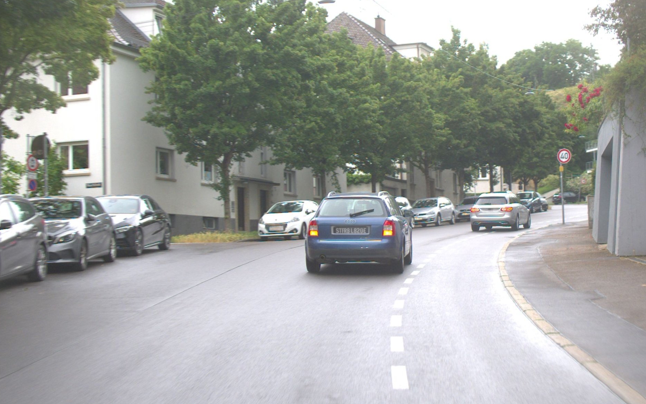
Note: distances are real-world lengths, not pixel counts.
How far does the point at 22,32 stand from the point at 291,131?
2851 centimetres

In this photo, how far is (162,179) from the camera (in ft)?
152

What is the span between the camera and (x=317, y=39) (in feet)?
146

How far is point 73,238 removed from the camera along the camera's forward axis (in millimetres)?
21959

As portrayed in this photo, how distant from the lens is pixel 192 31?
43373mm

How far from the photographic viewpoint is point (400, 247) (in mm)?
19769

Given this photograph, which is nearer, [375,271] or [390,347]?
[390,347]

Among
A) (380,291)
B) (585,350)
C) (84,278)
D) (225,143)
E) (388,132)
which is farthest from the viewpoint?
(388,132)

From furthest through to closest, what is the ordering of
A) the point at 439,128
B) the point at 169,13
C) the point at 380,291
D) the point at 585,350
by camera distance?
the point at 439,128 → the point at 169,13 → the point at 380,291 → the point at 585,350

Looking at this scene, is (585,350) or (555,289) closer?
(585,350)

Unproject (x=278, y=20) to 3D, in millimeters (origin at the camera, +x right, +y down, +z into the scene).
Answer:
(-1624, -6625, 43275)

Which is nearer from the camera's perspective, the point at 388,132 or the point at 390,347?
the point at 390,347

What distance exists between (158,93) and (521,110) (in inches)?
1346

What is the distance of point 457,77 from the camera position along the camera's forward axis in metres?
73.7

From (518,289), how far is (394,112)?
138ft

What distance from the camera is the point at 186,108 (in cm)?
4186

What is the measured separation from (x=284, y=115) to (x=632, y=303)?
32532 millimetres

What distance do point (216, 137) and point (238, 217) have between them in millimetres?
3945

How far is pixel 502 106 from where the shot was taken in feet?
242

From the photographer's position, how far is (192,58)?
1638 inches

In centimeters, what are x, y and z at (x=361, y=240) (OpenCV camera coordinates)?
(64, 64, 1966)

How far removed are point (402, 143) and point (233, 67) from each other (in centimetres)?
2183

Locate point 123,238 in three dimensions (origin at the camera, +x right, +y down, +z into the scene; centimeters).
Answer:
(-426, 77, 2521)
